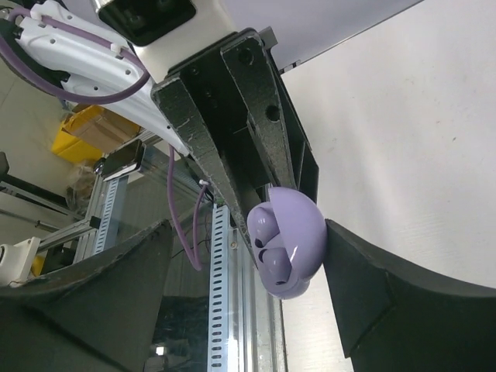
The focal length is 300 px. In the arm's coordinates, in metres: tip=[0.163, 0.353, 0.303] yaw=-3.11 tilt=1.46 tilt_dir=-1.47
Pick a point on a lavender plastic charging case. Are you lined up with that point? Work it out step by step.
Lavender plastic charging case: pixel (287, 225)
Spot straight below the gripper: (249, 225)
Gap right in the picture: about 0.025 m
Gap up in the picture: about -0.009 m
Picture right, in the arm's axes = (cos(yaw), sin(yaw)) = (cos(-3.11), sin(-3.11)) = (-1.000, -0.032)
Picture up, in the arm's axes = (-sin(yaw), cos(yaw)) = (0.032, -1.000)
Move = gap right * picture right + gap up * picture up = 0.025 * (-1.000, -0.032) + (-0.009) * (0.032, -1.000) = (-0.025, 0.008) m
Target = tip + move = (0.163, 0.353) + (-0.025, 0.008) = (0.138, 0.361) m
Length of the move = sqrt((-0.025)^2 + 0.008^2) = 0.026 m
Lined up (within 0.02 m)? 0.026 >= 0.02, so no
